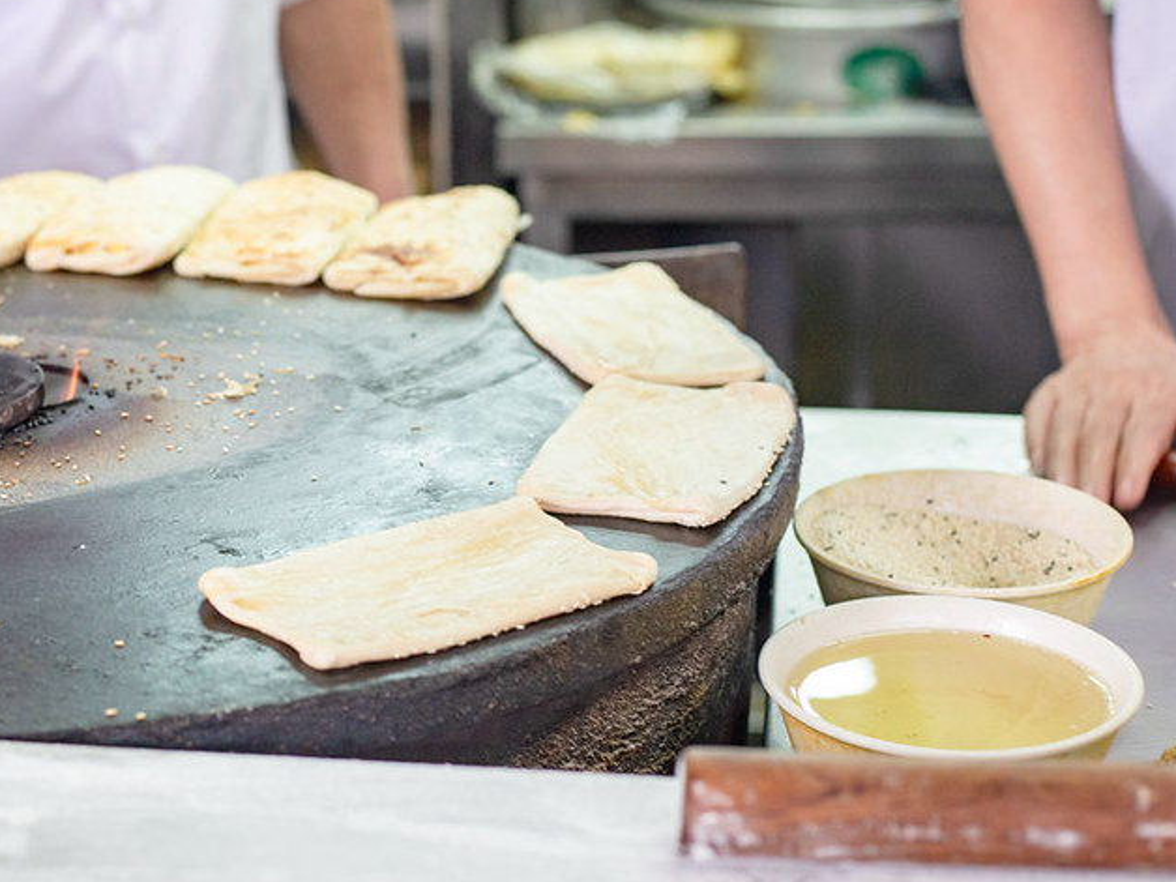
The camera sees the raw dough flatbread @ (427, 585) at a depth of 107.4 cm.
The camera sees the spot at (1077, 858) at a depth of 90.3 cm.
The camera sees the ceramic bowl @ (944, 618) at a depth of 109.0 cm.
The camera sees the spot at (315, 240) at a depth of 140.1 cm.
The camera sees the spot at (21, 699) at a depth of 102.8 cm.
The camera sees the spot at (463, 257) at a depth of 136.1 cm.
